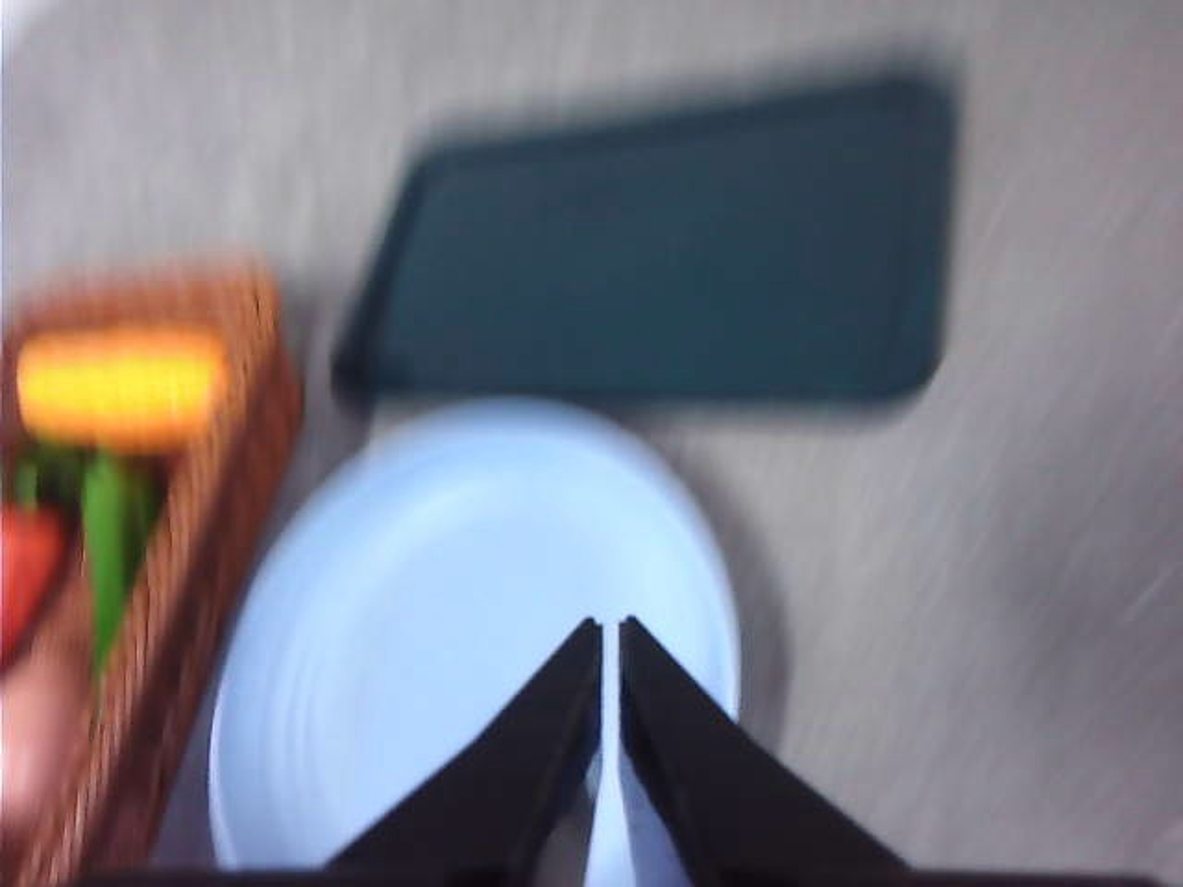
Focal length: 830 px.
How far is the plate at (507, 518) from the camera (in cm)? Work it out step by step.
Actual size ≈ 19.7 cm
Opposite edges: (218, 695), (703, 521)
Size in pixels = sqrt((703 - 218)^2 + (695 - 521)^2) = 515 px
Depth = focal length * actual size / size in pixels = 830 * 19.7 / 515 = 31.7 cm
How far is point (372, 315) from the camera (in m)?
0.391
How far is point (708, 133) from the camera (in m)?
0.351
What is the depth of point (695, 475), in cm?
29.6
